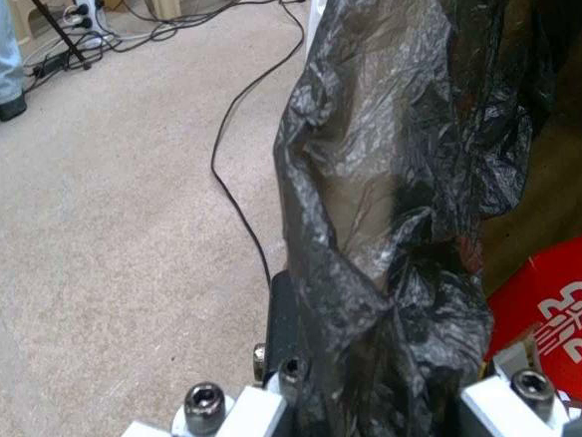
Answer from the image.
Depth estimate for the spot at (228, 71), please. I need it in metres. Reply in plain English.
Answer:
The spot at (228, 71) appears at a camera distance of 1.38 meters.
What's the distance from my viewpoint to the spot at (238, 210) (metres)? Reply in plain English.
Answer:
The spot at (238, 210) sits 0.93 meters from the camera.
distance camera the spot at (97, 289)
I need it in metres. Reply in plain English.
Answer:
Relative to the camera, the spot at (97, 289) sits at a depth of 0.86 meters.
camera to the spot at (159, 43) longer than camera to the spot at (62, 346)? (yes/no)
Answer:
Yes.
